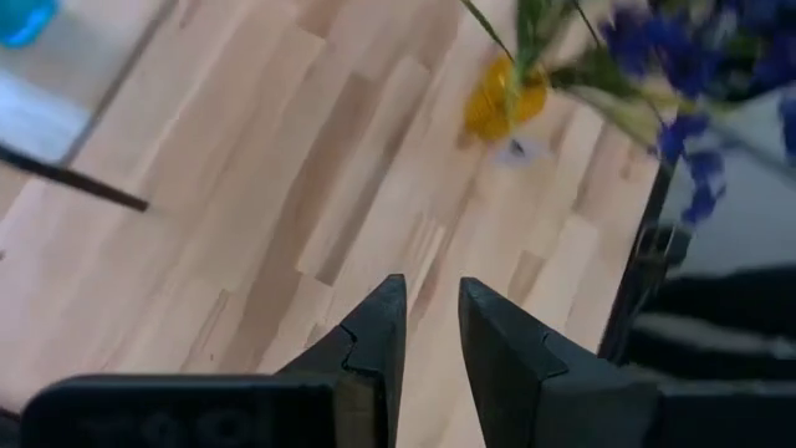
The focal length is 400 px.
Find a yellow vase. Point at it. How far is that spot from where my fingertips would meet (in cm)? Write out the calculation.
Where the fingertips would meet: at (438, 297), depth ≈ 11.0 cm
Yellow vase: at (488, 120), depth ≈ 45.0 cm
Ahead = object depth - fingertip depth = 45.0 - 11.0 = 34.0 cm
Right of the fingertips ≈ 8.7 cm
Down from the fingertips ≈ -13.9 cm
Total distance = sqrt(ahead^2 + right^2 + down^2) = sqrt(34.0^2 + 8.7^2 + (-13.9)^2) = 37.7 cm
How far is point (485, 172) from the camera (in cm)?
47.7
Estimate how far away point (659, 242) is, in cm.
46.2
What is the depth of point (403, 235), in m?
0.45
